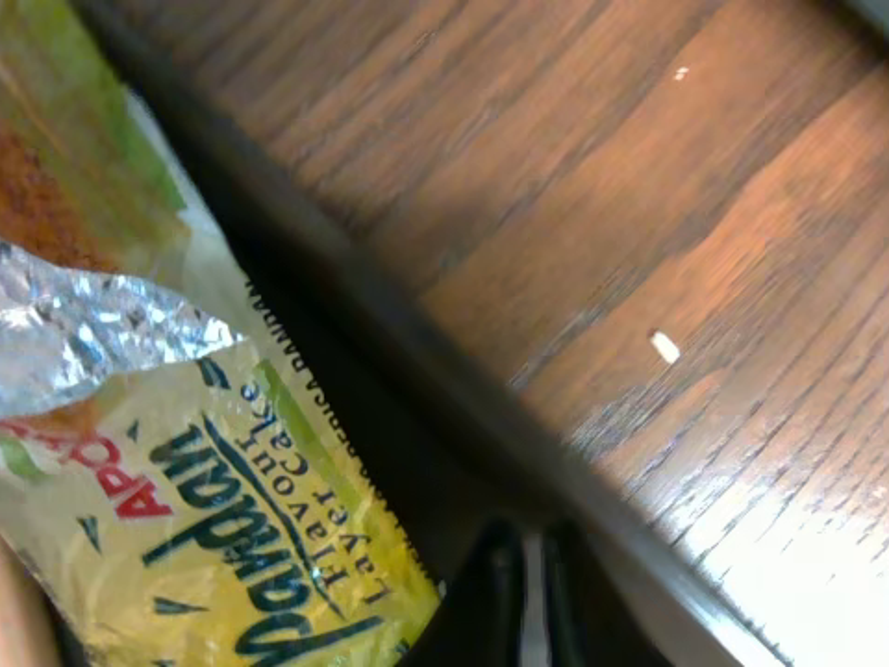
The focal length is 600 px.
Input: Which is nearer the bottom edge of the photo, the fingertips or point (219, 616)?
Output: Point (219, 616) is closer to the bottom edge than the fingertips.
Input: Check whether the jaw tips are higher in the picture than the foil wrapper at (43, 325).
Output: No.
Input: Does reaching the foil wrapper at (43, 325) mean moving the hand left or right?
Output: Left, I think.
